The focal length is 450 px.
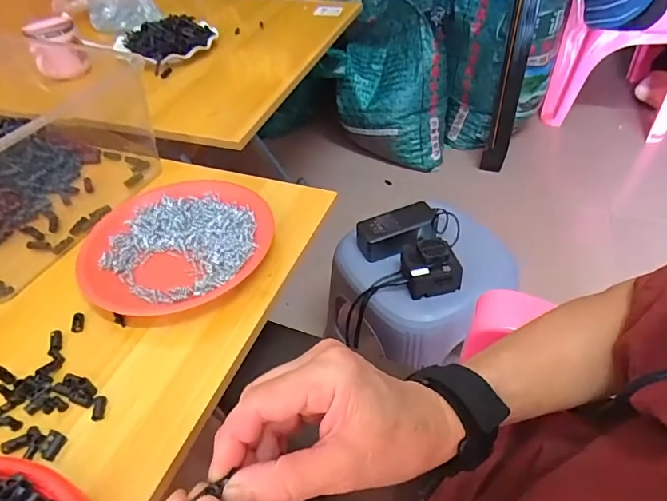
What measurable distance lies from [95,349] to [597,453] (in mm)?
416

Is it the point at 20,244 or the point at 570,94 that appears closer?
the point at 20,244

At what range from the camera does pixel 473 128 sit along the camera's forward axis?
1.439 metres

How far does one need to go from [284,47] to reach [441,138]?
53.6cm

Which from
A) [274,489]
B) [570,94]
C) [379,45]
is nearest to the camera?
[274,489]

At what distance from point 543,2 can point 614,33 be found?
38.0cm

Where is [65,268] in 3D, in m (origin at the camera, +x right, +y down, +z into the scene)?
(-0.281, 0.018, 0.490)

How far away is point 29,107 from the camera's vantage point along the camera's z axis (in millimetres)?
804

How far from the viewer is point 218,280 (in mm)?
446

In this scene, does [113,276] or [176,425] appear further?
[113,276]

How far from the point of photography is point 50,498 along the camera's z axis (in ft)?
1.017

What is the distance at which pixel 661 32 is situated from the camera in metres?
1.254

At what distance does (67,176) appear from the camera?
23.65 inches

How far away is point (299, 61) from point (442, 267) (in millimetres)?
829

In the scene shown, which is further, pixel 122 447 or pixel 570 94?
pixel 570 94

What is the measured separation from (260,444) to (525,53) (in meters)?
1.304

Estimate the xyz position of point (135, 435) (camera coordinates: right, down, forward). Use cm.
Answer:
(-15.8, 14.8, 36.9)

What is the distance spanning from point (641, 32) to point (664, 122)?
31.5 cm

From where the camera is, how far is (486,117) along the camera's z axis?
1.406 meters

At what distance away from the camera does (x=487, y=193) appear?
1.407 m

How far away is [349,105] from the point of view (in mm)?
1363

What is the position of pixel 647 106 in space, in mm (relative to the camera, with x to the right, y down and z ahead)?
(1112, -509, 1544)

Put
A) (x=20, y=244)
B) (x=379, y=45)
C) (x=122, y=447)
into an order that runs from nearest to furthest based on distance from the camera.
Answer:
(x=122, y=447)
(x=20, y=244)
(x=379, y=45)
